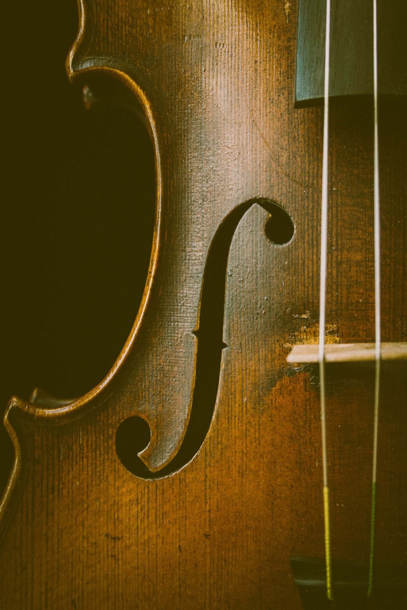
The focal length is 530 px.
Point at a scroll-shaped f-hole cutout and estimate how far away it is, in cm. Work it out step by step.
Location: (206, 348)
Opposite edges: (147, 477), (262, 199)
Size in the image = √((262 - 147)² + (477 - 199)²) = 301 px
Actual size ≈ 7.4 cm
Depth = focal length · actual size / size in the image = 530 · 7.4 / 301 = 13.0 cm
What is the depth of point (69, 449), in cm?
13.1
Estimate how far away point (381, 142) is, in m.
0.129
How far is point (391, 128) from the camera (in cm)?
12.8
